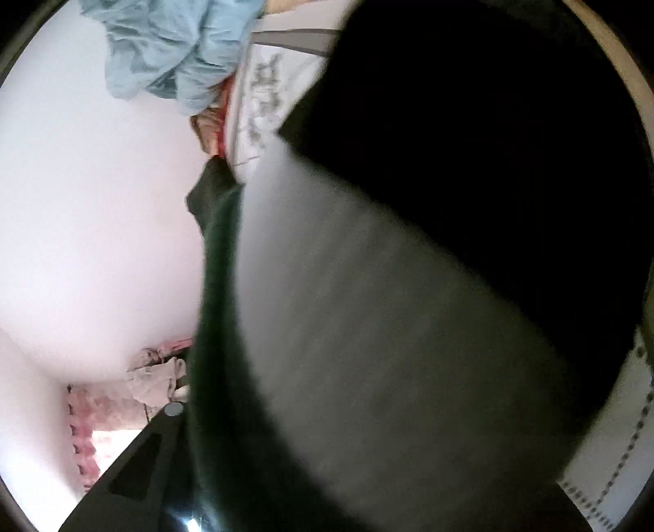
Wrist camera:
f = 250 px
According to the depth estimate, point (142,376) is 2.1 m from the camera.
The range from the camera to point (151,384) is 2.0 m.
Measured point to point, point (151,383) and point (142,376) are 0.2 m apart.
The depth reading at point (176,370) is 2.1 m.
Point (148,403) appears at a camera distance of 2.0 m.
